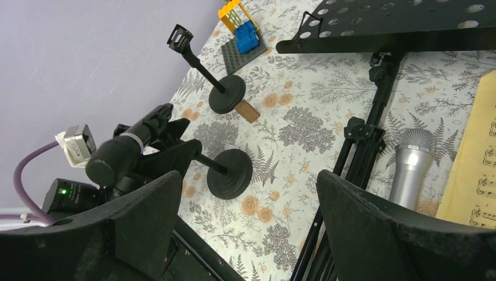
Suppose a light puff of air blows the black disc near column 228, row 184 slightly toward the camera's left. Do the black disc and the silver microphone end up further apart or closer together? Further apart.
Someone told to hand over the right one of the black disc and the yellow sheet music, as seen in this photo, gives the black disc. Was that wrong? Yes.
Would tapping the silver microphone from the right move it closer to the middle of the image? Yes.
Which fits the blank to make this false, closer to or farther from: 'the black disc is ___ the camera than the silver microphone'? Closer to.
